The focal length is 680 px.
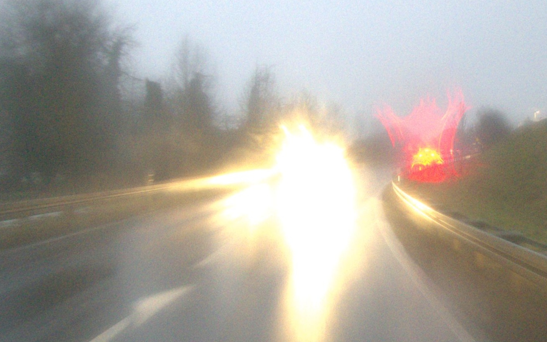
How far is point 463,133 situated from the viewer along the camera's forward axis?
204 ft

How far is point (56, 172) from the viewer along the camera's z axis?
42.5 m

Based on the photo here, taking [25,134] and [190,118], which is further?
[25,134]

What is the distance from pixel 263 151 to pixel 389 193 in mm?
29822

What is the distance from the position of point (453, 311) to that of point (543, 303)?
143 centimetres

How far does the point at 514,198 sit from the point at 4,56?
103ft

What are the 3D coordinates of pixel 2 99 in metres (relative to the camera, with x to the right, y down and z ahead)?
(-16.10, -4.07, 41.69)

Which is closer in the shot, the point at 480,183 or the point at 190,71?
the point at 480,183

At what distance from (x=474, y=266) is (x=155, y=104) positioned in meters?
62.9

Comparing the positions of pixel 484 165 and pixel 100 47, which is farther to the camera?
pixel 484 165

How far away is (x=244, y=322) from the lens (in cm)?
661

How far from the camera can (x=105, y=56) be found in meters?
23.7

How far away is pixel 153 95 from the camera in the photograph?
233ft

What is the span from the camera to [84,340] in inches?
236

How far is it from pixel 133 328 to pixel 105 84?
738 inches

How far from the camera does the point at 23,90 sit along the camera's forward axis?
41.1 metres

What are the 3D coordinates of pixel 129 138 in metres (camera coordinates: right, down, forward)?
(-13.74, -2.96, 66.02)

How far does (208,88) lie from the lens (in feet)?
127

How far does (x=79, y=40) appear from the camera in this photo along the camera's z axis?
2406cm

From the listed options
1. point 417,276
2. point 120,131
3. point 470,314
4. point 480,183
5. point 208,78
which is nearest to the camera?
point 470,314

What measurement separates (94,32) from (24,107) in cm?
1957

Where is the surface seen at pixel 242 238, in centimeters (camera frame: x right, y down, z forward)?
(-65, 134, 1429)

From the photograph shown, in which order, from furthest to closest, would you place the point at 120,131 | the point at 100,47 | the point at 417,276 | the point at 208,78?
1. the point at 120,131
2. the point at 208,78
3. the point at 100,47
4. the point at 417,276
